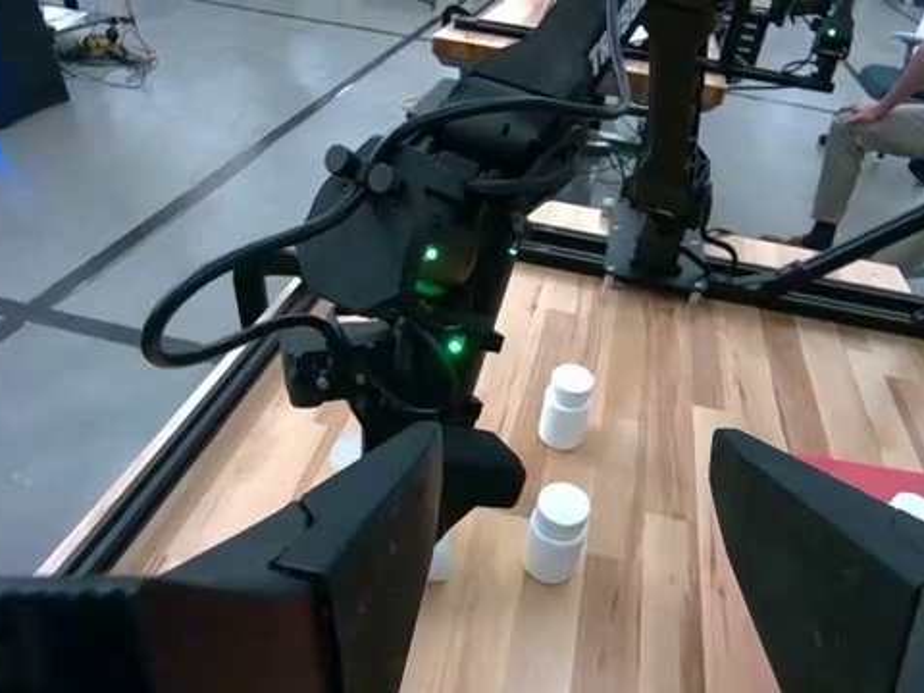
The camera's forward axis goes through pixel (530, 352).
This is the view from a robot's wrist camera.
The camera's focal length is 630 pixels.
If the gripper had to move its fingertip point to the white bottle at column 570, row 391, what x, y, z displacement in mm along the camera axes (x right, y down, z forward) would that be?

[24, 13, 403]

